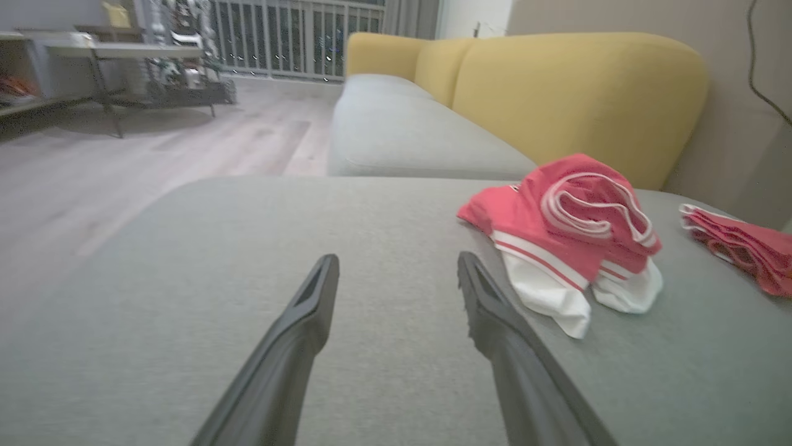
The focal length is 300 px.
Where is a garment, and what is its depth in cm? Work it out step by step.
Pixel: (566, 233)
Edges: (509, 281), (640, 209)
Size in the image = sqrt((640 - 509)**2 + (281 - 209)**2) = 149 px
True size ~ 13.5 cm
Distance from the camera = focal length * true size / size in the image = 300 * 13.5 / 149 = 27.2 cm
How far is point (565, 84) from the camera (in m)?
0.793
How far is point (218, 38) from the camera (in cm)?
343.5
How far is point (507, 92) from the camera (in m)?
1.099
